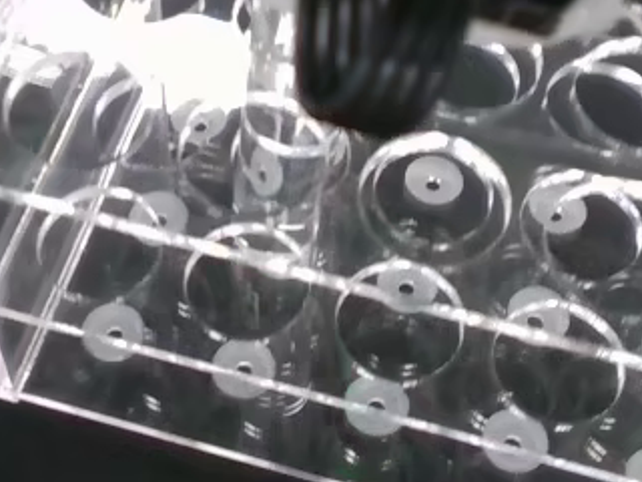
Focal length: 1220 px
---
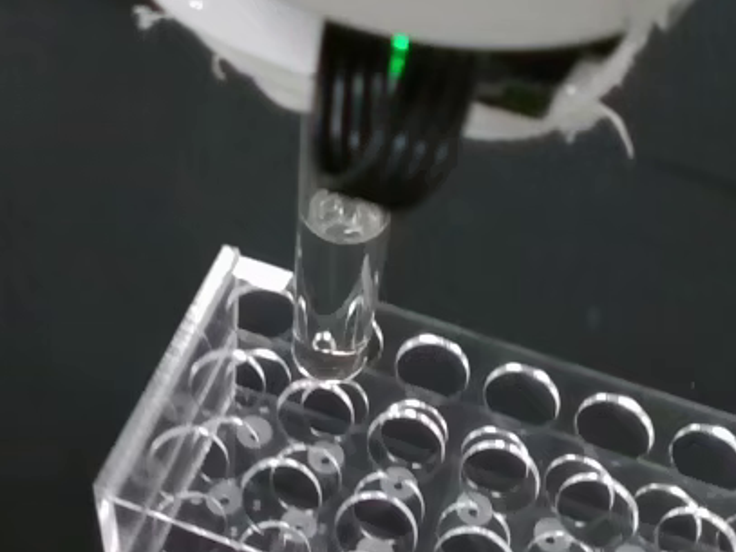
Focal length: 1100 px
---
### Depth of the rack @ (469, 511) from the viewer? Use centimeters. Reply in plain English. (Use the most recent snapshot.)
From the lens, the rack @ (469, 511) is about 32.7cm away.

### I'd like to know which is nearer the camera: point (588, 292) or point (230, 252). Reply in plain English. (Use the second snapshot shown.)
Measured from the camera, the closer of point (588, 292) and point (230, 252) is point (230, 252).

